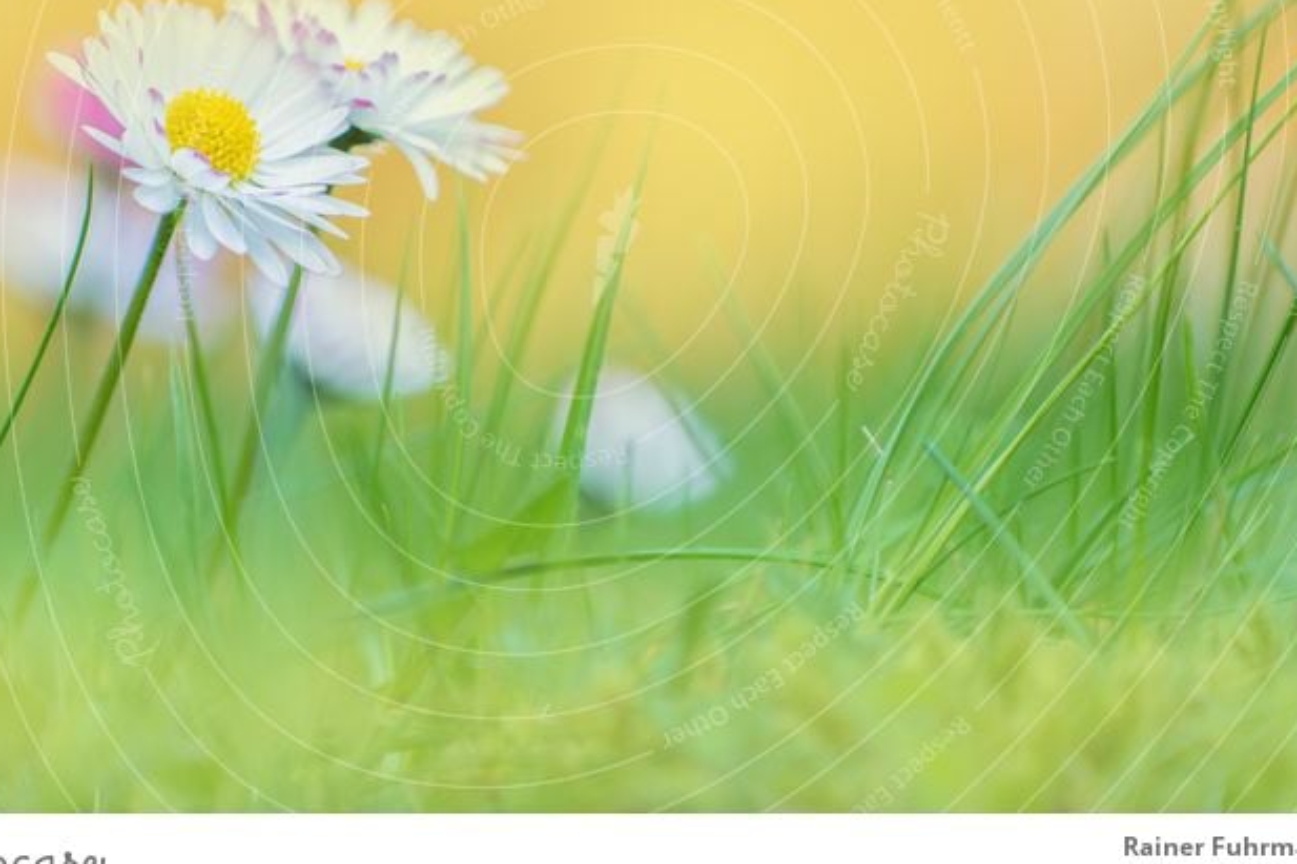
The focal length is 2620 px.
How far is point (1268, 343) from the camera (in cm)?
19.4
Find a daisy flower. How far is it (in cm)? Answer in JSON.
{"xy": [221, 131], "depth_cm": 18.7}
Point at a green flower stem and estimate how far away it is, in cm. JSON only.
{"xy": [110, 375], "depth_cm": 19.3}
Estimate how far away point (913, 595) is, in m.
0.188
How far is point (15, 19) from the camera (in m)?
0.196
